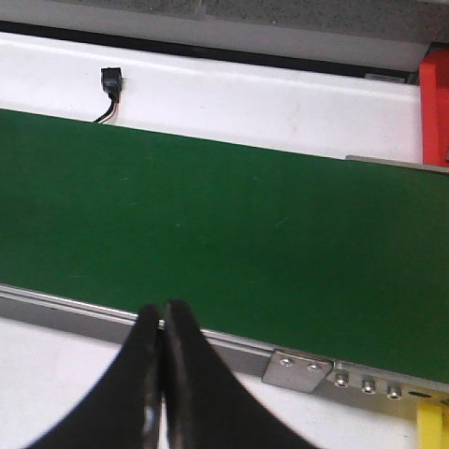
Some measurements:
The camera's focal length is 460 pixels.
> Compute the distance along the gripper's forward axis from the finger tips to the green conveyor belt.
6.7 inches
